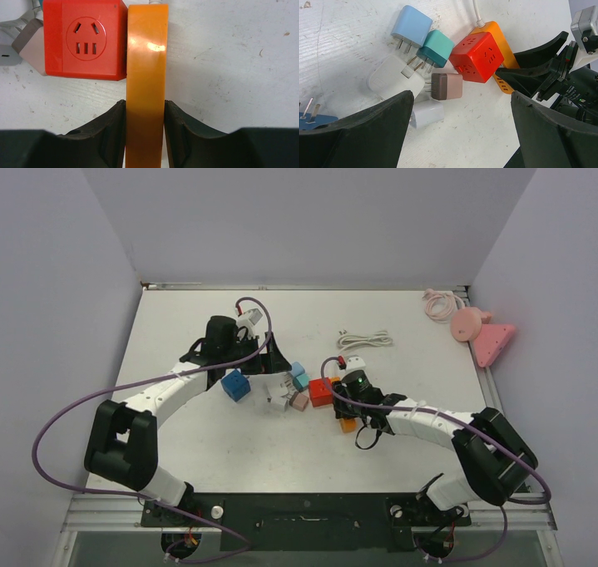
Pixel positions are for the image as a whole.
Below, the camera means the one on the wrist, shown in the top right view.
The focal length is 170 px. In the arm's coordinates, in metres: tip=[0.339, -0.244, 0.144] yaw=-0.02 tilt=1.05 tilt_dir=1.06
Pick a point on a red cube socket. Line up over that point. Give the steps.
Red cube socket: at (477, 56)
Spot straight below the gripper: (411, 84)
Error right in the image ≈ 0.082 m
Error up in the image ≈ 0.041 m
Image right, in the arm's axes = (cos(yaw), sin(yaw)) = (cos(-0.02), sin(-0.02)) = (1.000, -0.020)
Image up, in the arm's axes = (-sin(yaw), cos(yaw)) = (0.020, 1.000)
Move = error right × image right + error up × image up = 0.082 × (1.000, -0.020) + 0.041 × (0.020, 1.000) = (0.083, 0.039) m
Goal = tip + move = (0.339, -0.244) + (0.083, 0.039) = (0.422, -0.205) m
Length of the move = √(0.083² + 0.039²) = 0.092 m
Lined up to begin with (within 0.02 m)? 0.092 ≥ 0.02, so no
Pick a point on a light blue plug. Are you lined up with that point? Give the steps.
Light blue plug: at (412, 25)
Spot straight below the gripper: (411, 84)
Error right in the image ≈ -0.004 m
Error up in the image ≈ 0.079 m
Image right, in the arm's axes = (cos(yaw), sin(yaw)) = (cos(-0.02), sin(-0.02)) = (1.000, -0.020)
Image up, in the arm's axes = (-sin(yaw), cos(yaw)) = (0.020, 1.000)
Move = error right × image right + error up × image up = -0.004 × (1.000, -0.020) + 0.079 × (0.020, 1.000) = (-0.002, 0.079) m
Goal = tip + move = (0.339, -0.244) + (-0.002, 0.079) = (0.337, -0.165) m
Length of the move = √((-0.002)² + 0.079²) = 0.079 m
Lined up (within 0.02 m)? 0.079 ≥ 0.02, so no
